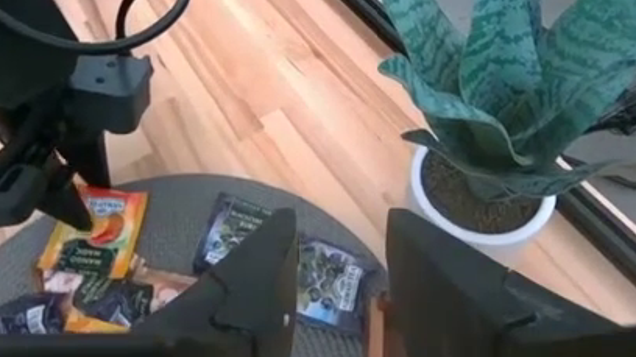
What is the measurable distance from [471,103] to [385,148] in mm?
172

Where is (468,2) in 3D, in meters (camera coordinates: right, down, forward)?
(0.531, -0.624, 1.765)

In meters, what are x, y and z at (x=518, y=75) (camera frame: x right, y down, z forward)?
(0.107, -0.055, 0.271)

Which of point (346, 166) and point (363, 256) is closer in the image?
point (363, 256)

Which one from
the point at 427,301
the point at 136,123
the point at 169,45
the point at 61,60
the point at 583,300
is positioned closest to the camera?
the point at 427,301

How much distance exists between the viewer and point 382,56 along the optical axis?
499mm

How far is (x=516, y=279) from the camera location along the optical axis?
0.245ft

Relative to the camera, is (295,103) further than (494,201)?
Yes

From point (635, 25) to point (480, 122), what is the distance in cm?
10.5

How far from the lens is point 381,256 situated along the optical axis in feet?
1.284

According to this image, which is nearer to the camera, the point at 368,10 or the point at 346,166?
the point at 346,166

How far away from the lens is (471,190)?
334 mm

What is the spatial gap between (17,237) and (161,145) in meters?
0.135

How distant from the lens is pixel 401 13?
27.0 centimetres

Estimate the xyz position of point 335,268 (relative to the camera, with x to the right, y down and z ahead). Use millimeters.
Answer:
(13, 65, 374)

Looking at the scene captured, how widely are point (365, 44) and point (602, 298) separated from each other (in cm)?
30.3

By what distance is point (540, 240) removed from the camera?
15.58 inches

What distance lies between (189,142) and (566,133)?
304 mm

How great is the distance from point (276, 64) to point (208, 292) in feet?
1.464

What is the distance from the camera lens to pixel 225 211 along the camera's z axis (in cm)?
40.8

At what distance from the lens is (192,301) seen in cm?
6.5

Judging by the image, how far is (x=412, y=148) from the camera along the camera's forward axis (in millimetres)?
441

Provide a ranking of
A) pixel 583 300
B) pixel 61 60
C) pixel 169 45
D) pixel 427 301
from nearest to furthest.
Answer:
pixel 427 301
pixel 61 60
pixel 583 300
pixel 169 45
